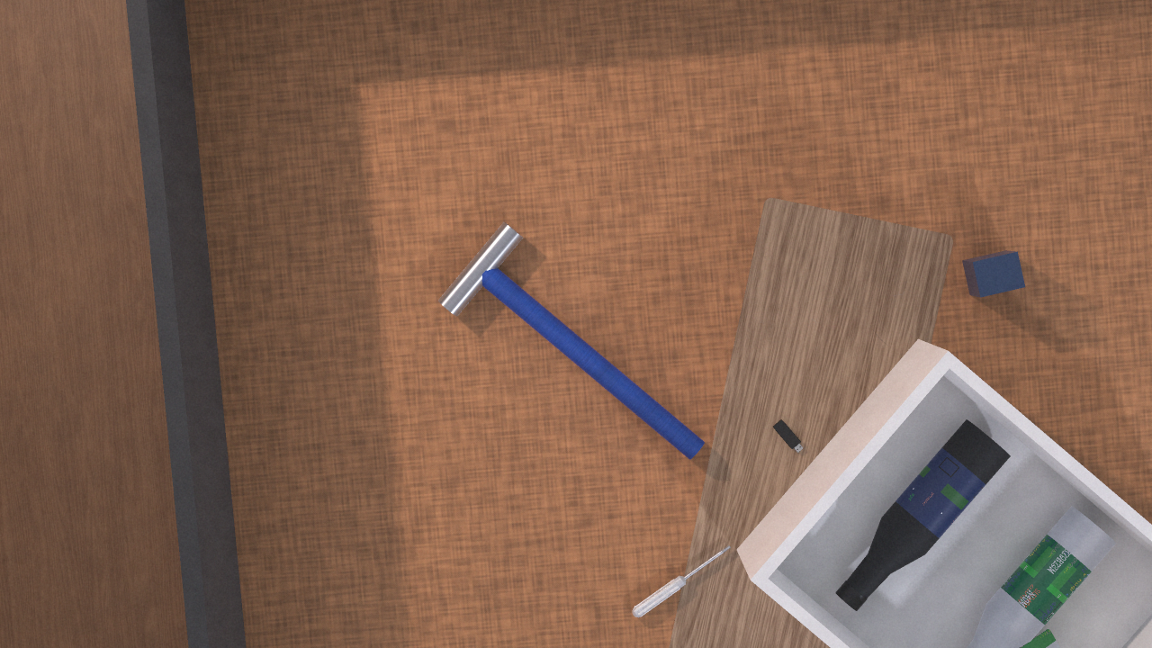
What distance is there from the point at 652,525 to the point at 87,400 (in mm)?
1193

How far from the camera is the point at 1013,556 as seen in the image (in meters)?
2.08

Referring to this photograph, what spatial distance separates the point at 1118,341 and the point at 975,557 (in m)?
0.28

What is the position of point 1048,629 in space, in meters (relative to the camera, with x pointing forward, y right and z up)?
(2.058, 0.505, -0.326)

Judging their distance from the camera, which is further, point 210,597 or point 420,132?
point 420,132

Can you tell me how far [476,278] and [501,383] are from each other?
0.394 feet

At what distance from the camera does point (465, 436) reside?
208.1cm

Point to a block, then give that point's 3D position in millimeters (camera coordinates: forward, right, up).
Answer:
[994, 274], at (2013, 437, 52)

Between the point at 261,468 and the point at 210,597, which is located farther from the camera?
the point at 261,468

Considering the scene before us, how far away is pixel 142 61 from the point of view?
6.136 feet

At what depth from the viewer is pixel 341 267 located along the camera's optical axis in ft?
6.79

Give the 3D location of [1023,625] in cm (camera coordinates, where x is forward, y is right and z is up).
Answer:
(202.8, 47.1, -31.8)

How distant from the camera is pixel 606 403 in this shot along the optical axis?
207.8 centimetres

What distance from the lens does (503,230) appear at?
204.3 cm

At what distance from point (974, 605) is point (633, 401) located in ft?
1.42

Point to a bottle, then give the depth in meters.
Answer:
(926, 508), 2.021 meters

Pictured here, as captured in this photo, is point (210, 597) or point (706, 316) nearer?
point (210, 597)

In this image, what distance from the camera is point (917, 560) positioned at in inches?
82.06

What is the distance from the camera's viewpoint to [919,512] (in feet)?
6.63
